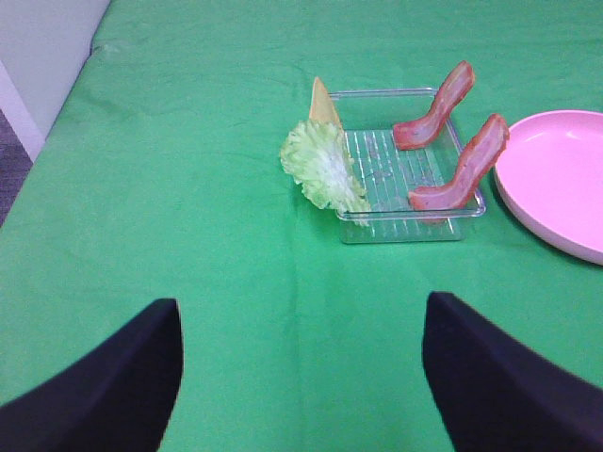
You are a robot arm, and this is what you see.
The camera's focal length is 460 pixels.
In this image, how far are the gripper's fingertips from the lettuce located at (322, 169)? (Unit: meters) roughly 0.321 meters
